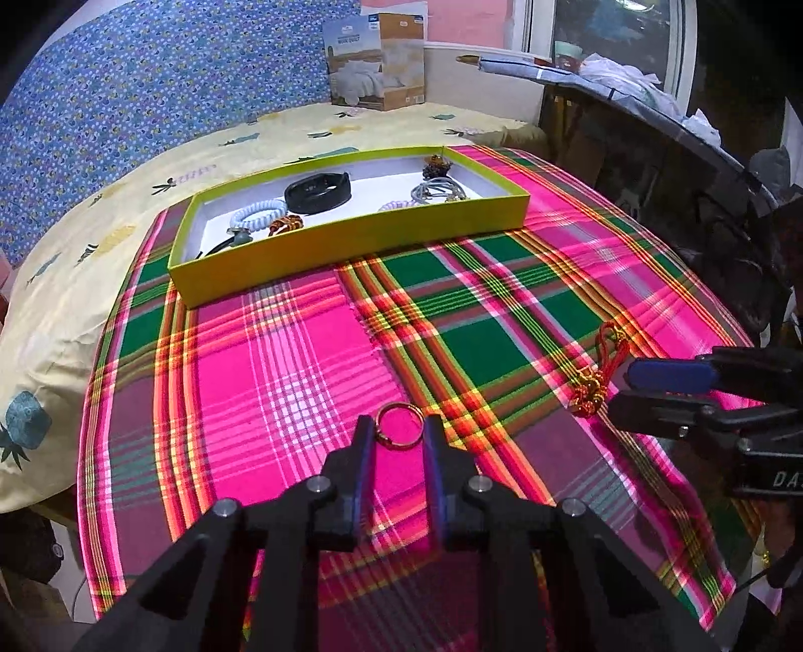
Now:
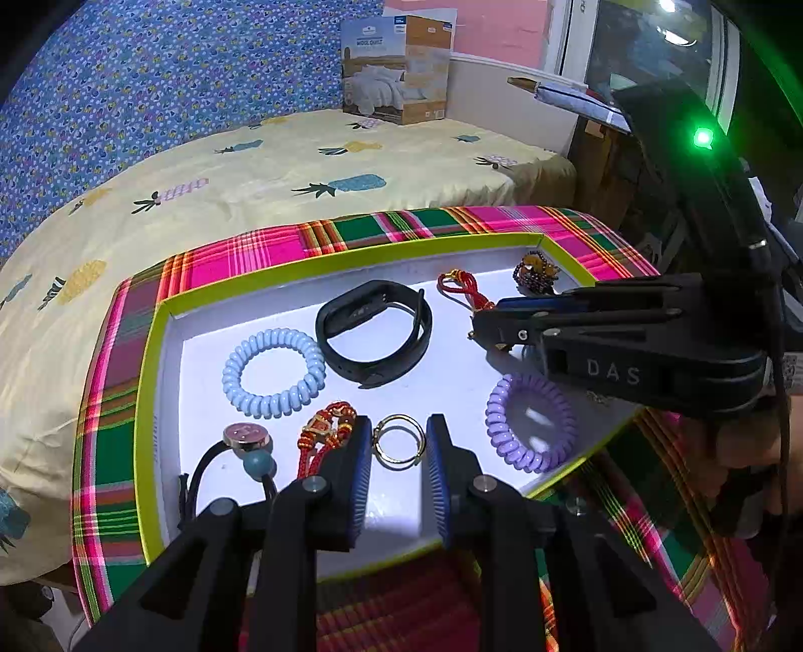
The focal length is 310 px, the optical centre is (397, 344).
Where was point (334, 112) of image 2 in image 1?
[323, 105]
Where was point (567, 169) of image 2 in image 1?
[536, 134]
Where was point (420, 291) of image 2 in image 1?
[345, 173]
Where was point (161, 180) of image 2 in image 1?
[174, 170]
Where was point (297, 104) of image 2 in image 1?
[288, 100]
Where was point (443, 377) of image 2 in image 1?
[355, 209]
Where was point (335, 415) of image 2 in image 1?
[287, 220]
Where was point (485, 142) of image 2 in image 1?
[457, 118]
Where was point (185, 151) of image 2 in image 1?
[192, 147]
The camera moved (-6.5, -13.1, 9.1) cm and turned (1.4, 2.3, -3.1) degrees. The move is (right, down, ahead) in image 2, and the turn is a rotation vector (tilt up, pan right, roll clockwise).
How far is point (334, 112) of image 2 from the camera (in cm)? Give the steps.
Same point in image 1: (323, 105)
Lens distortion: too large to triangulate
Depth ≈ 109.8 cm
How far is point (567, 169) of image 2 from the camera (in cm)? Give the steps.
Same point in image 1: (536, 134)
Lens distortion: too large to triangulate
Depth ≈ 85.2 cm
